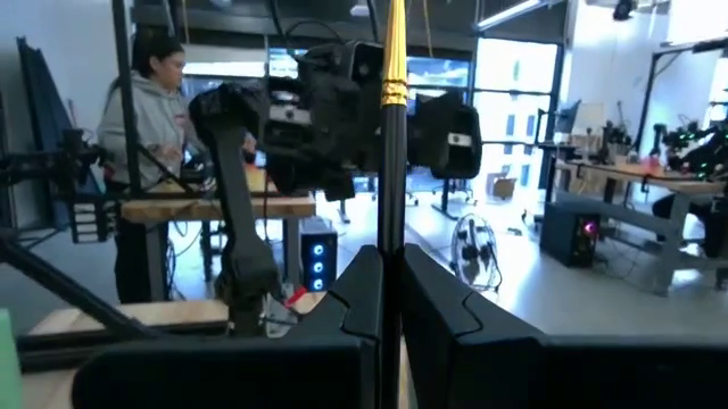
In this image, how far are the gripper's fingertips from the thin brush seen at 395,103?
1.8 in
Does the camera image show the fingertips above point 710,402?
yes
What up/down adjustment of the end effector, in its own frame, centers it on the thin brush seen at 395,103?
up 1.8 in
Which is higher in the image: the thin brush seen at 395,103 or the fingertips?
the thin brush seen at 395,103
